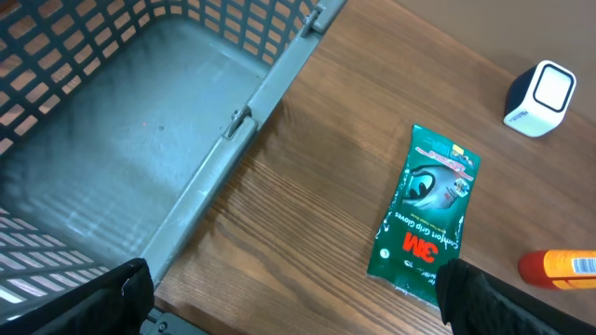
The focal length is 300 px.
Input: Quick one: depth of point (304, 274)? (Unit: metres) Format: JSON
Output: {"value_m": 0.425}
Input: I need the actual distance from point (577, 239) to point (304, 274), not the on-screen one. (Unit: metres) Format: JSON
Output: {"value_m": 0.540}
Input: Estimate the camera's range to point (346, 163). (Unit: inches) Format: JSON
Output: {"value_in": 19.8}
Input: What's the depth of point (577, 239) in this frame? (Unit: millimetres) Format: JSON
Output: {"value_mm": 566}
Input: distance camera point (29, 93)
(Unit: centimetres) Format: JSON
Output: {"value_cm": 37.8}
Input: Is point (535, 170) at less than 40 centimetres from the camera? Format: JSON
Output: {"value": false}
